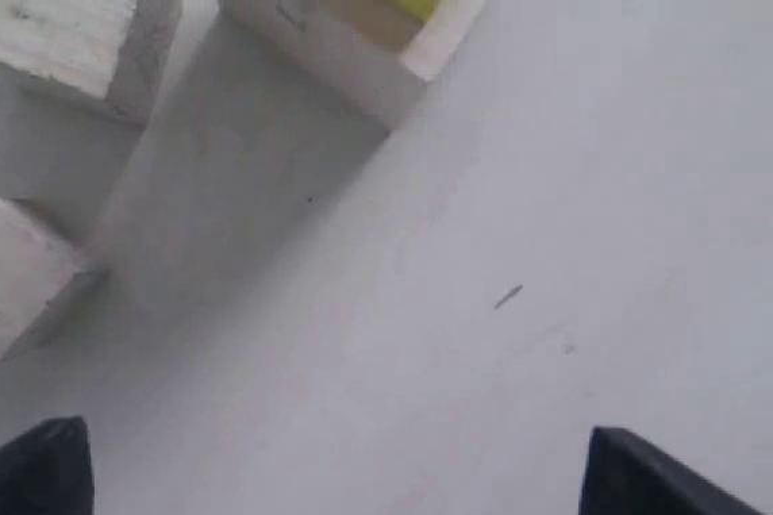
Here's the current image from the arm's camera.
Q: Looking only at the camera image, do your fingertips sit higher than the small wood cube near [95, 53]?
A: no
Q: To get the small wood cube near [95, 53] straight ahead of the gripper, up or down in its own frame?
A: up
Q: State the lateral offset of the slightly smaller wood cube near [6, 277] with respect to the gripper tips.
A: left by 4.3 inches
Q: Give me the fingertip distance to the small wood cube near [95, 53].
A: 6.0 inches
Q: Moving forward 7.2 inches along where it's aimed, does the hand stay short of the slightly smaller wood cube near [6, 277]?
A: no
